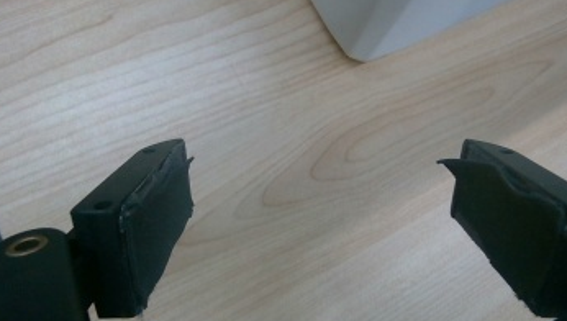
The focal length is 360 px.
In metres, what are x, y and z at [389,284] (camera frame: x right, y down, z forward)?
(0.057, 0.067, 0.188)

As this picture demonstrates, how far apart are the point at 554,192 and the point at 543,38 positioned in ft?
0.711

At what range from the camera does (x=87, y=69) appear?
197 mm

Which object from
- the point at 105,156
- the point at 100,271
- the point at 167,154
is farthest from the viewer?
the point at 105,156

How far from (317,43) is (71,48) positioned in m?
0.137

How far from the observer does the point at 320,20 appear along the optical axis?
0.216m

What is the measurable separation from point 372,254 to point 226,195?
0.085 meters

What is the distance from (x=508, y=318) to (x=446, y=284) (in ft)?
0.133

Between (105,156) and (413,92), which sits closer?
(105,156)

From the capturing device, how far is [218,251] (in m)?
0.183

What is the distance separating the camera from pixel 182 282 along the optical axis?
0.585 feet

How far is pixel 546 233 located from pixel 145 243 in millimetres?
83

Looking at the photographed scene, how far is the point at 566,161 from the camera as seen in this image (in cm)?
21.3

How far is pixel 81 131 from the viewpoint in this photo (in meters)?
0.190

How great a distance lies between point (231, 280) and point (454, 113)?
0.528 ft

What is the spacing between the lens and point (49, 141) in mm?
187

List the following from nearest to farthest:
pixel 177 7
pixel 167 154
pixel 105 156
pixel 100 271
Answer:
pixel 100 271, pixel 167 154, pixel 105 156, pixel 177 7

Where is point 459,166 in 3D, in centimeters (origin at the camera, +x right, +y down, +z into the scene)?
(5.0, 0.2, 9.8)

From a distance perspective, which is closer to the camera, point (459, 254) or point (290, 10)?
point (459, 254)

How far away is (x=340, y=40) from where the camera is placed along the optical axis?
20.2cm

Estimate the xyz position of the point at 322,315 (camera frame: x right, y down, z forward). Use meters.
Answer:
(0.020, 0.080, 0.181)

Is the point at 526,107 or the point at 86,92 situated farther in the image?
the point at 526,107

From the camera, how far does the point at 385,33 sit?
173mm
